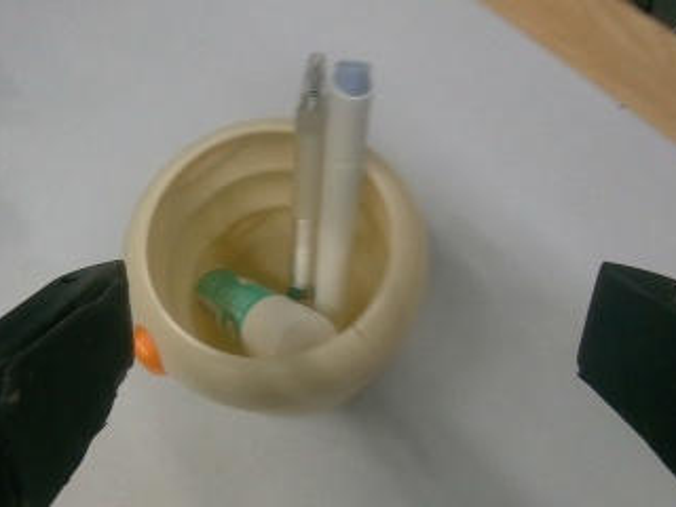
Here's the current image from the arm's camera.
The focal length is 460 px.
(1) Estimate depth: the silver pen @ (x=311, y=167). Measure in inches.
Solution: about 6.0 inches
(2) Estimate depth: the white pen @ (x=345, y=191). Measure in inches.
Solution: about 5.9 inches
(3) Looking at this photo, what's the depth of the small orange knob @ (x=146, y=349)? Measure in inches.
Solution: about 5.4 inches
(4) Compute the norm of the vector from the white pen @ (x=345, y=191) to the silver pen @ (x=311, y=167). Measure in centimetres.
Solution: about 1.4 centimetres
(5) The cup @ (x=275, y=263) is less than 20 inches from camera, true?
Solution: yes
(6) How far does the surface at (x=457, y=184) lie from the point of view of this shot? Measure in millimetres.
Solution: about 262 millimetres
